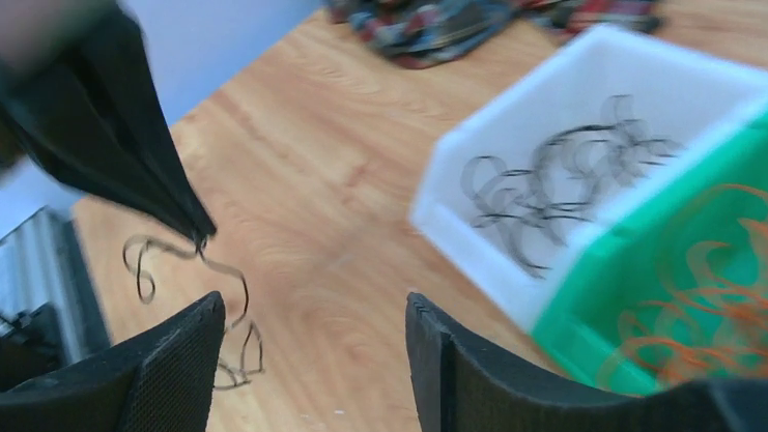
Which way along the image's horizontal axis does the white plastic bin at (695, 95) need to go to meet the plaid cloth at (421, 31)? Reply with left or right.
left

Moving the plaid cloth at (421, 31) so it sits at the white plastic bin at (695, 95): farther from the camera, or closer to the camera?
closer

